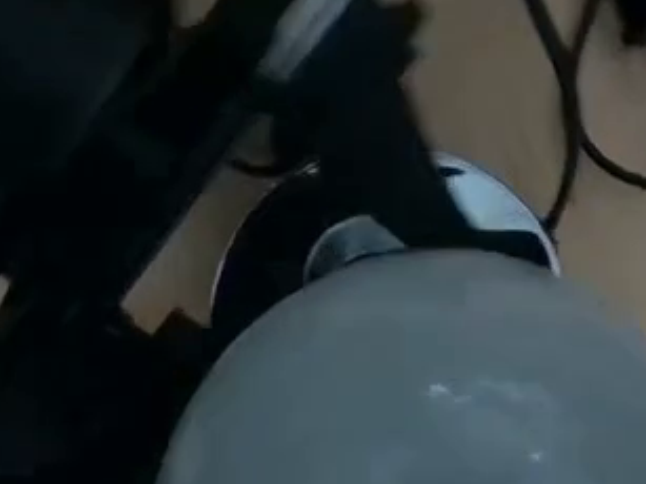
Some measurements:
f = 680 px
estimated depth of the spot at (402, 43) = 12 cm.
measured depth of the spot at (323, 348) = 7 cm.
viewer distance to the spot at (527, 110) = 21 cm.
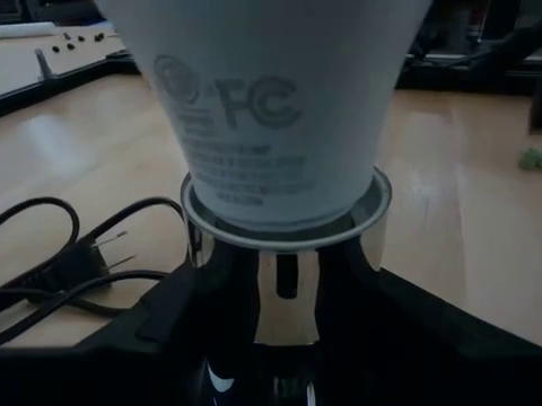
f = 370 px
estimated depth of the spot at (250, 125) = 6 cm.
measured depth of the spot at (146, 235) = 21 cm.
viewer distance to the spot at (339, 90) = 6 cm.
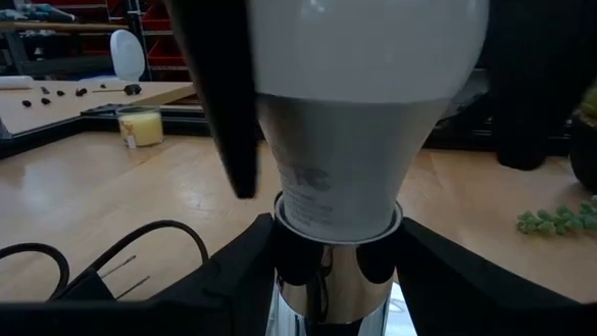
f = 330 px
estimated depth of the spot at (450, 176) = 31 cm.
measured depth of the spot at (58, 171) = 34 cm.
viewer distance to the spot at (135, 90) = 73 cm.
